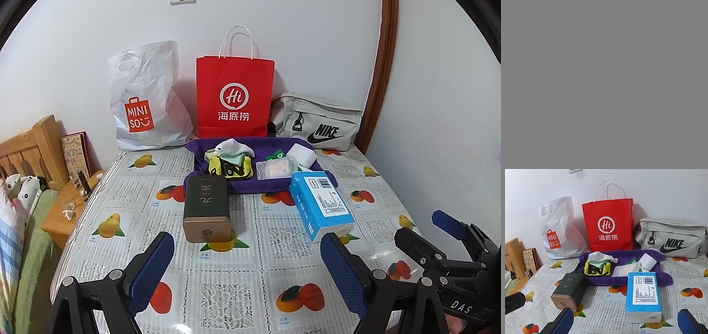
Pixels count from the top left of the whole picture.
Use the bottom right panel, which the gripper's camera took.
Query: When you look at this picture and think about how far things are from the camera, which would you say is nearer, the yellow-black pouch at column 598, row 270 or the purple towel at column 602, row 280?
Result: purple towel
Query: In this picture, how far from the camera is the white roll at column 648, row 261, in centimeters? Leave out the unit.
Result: 44.9
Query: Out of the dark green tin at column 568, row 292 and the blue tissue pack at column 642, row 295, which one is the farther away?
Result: dark green tin
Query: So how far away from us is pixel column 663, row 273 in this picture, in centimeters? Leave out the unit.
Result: 40.3
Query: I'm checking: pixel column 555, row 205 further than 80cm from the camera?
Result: no
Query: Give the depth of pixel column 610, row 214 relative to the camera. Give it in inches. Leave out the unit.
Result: 22.8
